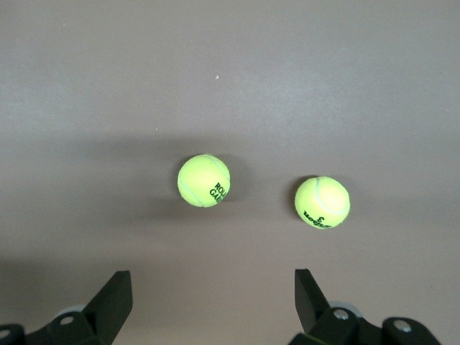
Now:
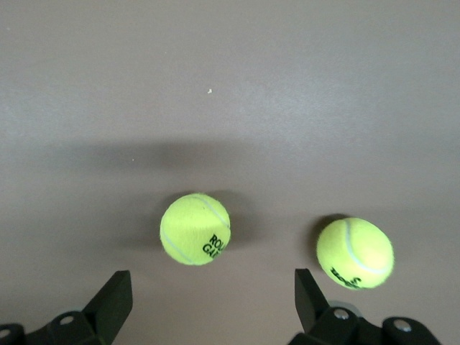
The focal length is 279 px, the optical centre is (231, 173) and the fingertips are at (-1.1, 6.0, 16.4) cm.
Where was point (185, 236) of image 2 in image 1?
[197, 183]
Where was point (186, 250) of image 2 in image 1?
[197, 193]
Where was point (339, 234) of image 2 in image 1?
[311, 187]
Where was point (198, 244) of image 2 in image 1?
[206, 189]
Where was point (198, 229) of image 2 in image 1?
[206, 178]
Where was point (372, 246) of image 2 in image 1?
[334, 195]
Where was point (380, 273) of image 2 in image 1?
[339, 213]
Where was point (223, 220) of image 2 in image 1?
[225, 173]
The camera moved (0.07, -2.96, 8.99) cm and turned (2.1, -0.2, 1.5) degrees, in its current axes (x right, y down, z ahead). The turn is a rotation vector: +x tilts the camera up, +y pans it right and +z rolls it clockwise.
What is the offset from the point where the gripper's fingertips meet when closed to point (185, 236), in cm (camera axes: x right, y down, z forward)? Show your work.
In image 1: (197, 183)
Lens distortion: small
With the camera's turn undone = (197, 183) rotated by (-2.1, 0.2, -1.5) degrees = (198, 194)
Parallax in y = 194 - 236 = -42 px
Pixels from centre = 194 - 173 = 21 px
Depth = (focal length * move down - pixels from centre * move ahead) / parallax = (279 * (-2.96) - 21 * 8.99) / (-42) = (-825.84 - 188.79) / (-42) = -1014.63 / (-42) = 24.2 cm
Right of the camera = (x - centre x) * depth / focal length = (185 - 231) * 24.2 / 279 = -4.0 cm
Down from the camera = (y - centre y) * depth / focal length = (236 - 173) * 24.2 / 279 = 5.5 cm
Offset = (right, down, depth) - fingertips = (-4.0, 5.5, 24.2) - (-1.1, 6.0, 16.4) = (-2.9, -0.5, 7.8) cm
Between the fingers? no
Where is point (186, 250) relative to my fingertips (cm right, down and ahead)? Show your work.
In image 1: (197, 193)
Lens distortion: small
With the camera's turn undone = (197, 193) rotated by (-2.1, 0.2, -1.5) degrees = (199, 204)
Parallax in y = 204 - 250 = -46 px
Pixels from centre = 204 - 173 = 31 px
Depth = (focal length * move down - pixels from centre * move ahead) / parallax = (279 * (-2.96) - 31 * 8.99) / (-46) = (-825.84 - 278.69) / (-46) = -1104.53 / (-46) = 24.0 cm
Right of the camera = (x - centre x) * depth / focal length = (186 - 231) * 24.0 / 279 = -3.9 cm
Down from the camera = (y - centre y) * depth / focal length = (250 - 173) * 24.0 / 279 = 6.6 cm
Offset = (right, down, depth) - fingertips = (-3.9, 6.6, 24.0) - (-1.1, 6.0, 16.4) = (-2.8, 0.6, 7.6) cm
Between the fingers? no
